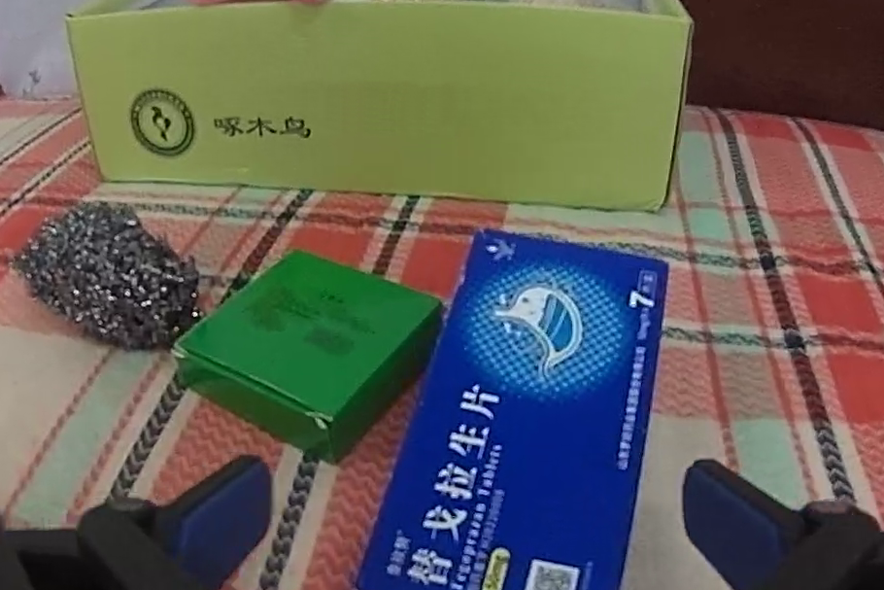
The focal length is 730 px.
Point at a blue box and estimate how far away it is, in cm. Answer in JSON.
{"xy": [507, 512], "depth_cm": 15.6}
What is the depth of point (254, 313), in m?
0.22
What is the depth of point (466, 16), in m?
0.27
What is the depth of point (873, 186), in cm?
33.9
